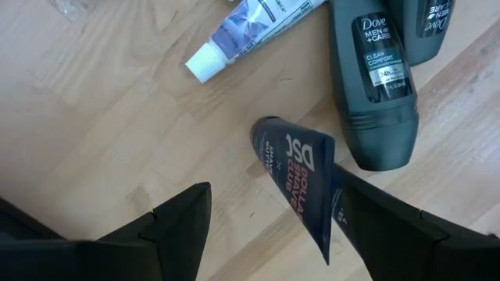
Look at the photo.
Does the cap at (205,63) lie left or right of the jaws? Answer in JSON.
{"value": "left"}
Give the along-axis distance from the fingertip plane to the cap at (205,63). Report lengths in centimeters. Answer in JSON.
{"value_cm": 5.3}
